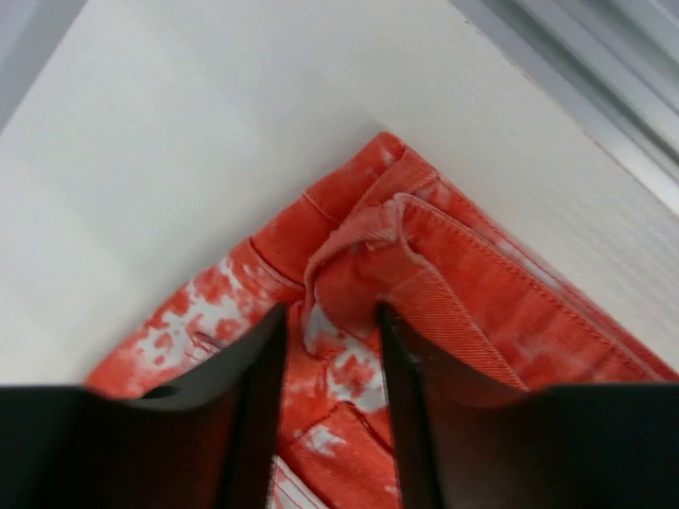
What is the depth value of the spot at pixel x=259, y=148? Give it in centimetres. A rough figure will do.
That's 19 centimetres.
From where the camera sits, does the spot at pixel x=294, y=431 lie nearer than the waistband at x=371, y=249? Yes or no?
No
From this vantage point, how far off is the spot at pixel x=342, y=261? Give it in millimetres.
Estimated at 141 millimetres.
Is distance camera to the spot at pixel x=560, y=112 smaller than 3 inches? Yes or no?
No
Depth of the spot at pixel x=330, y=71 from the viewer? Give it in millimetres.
The spot at pixel x=330, y=71 sits about 176 millimetres away.
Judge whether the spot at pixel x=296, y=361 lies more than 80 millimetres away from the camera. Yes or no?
Yes
